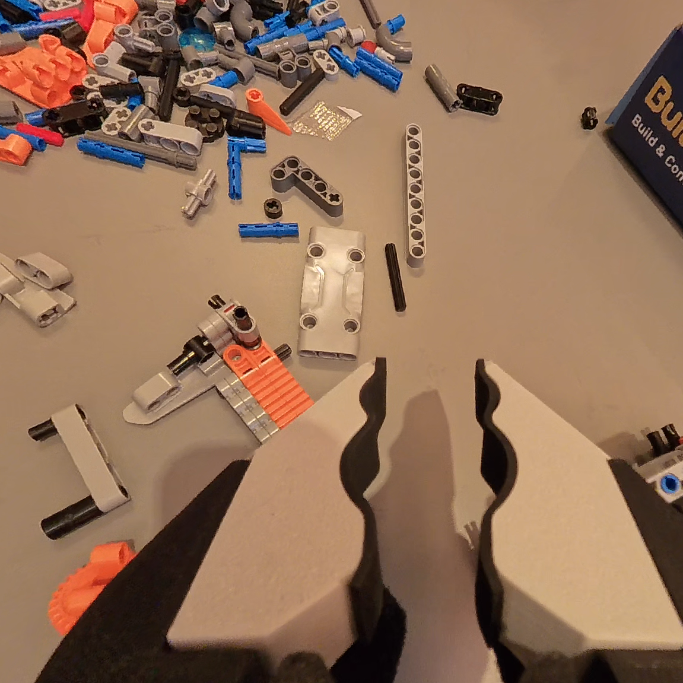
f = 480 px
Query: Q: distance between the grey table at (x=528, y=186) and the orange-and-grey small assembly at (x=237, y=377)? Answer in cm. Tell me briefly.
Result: I get 16.6 centimetres.
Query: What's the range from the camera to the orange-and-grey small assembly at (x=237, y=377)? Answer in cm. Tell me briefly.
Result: About 18.9 centimetres from the camera.
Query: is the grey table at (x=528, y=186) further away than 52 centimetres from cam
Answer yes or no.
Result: No
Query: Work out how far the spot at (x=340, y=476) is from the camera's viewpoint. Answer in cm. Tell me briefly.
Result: Maybe 8.8 centimetres.
